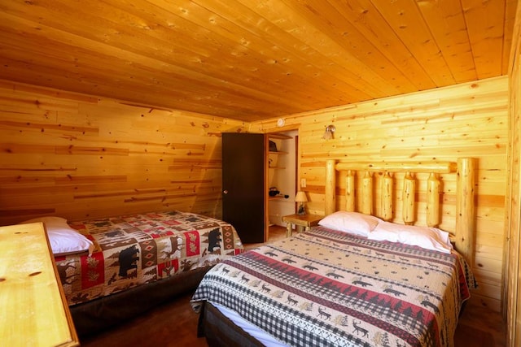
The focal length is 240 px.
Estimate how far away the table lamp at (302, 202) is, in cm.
353.1
